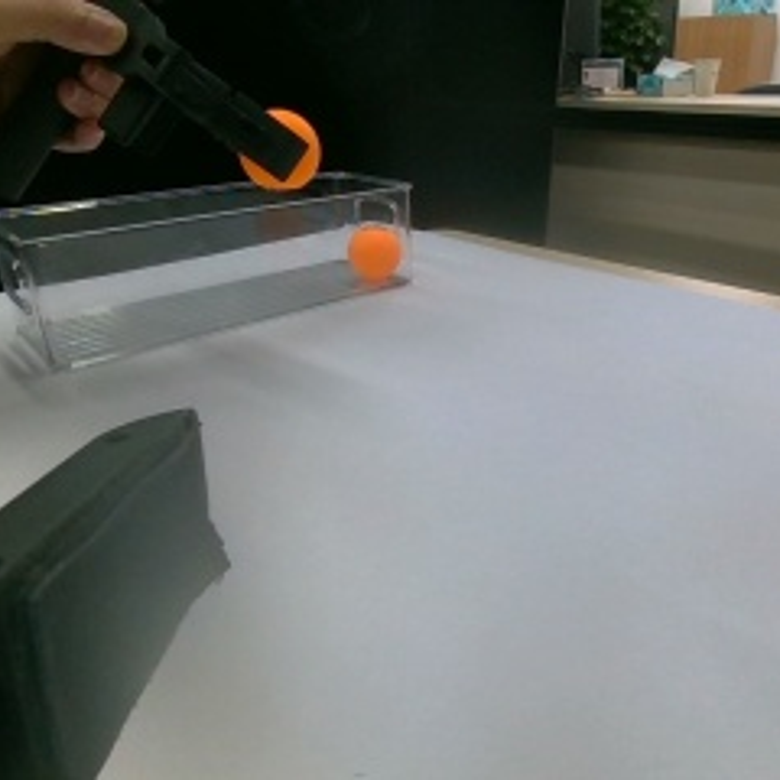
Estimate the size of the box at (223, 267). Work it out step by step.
Actual size ≈ 24.9 cm
Opposite edges: (9, 292), (410, 247)
Size in pixels = sqrt((410 - 9)^2 + (292 - 247)^2) = 404 px
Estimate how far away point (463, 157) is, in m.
1.113
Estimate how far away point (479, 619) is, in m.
0.209
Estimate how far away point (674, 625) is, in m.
0.205
